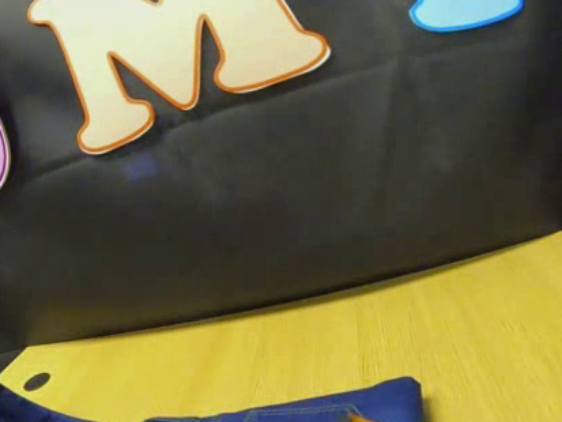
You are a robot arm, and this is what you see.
1. What's the z-distance of pixel column 263, row 139 from the camera? Answer in a sentence.
The estimated depth of pixel column 263, row 139 from the camera is 22.2 inches.
2. Which of pixel column 114, row 105 and pixel column 310, row 421 is the camera farther from? Answer in a sentence.
Between pixel column 114, row 105 and pixel column 310, row 421, the object deeper in the scene is pixel column 114, row 105.
3. Checking: how far is pixel column 153, row 140 from my camera right now? Answer in a sentence.
From where the picture was taken, pixel column 153, row 140 is about 22.4 inches away.
4. Tell me how far into the scene pixel column 309, row 326 sits, measured from the camera. Answer in a sentence.
The range from the camera to pixel column 309, row 326 is 22.5 inches.
5. For this image, is pixel column 535, row 104 less than 30 inches away from the camera? Answer yes or no.
yes
6. What is the true 3D distance from pixel column 153, row 140 to pixel column 310, row 421? Answer in a sentence.
A string stretched from pixel column 153, row 140 to pixel column 310, row 421 would measure 17.3 inches.
